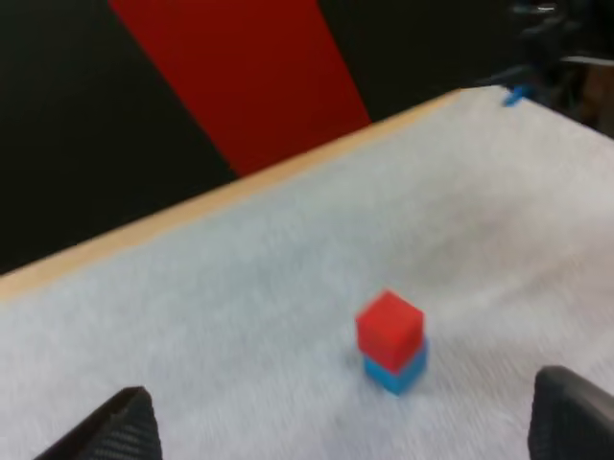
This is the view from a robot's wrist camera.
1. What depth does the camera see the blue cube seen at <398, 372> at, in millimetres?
~454 millimetres
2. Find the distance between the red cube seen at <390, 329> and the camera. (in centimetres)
~43.6 centimetres
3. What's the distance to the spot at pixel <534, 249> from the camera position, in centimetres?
~60.3 centimetres
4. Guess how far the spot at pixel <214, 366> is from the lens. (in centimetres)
~52.0 centimetres
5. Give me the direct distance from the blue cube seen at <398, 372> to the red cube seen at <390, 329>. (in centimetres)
~4.2 centimetres
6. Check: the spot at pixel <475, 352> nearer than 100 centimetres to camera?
yes
